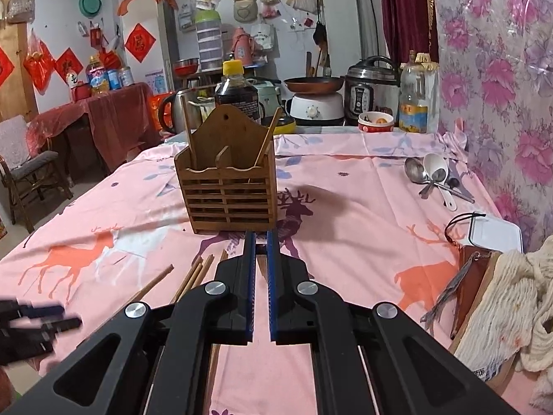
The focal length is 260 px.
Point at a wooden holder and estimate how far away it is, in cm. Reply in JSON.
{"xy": [228, 193], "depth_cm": 38.2}
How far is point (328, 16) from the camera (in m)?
1.96
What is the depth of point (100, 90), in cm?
162.2
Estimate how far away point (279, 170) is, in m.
0.59
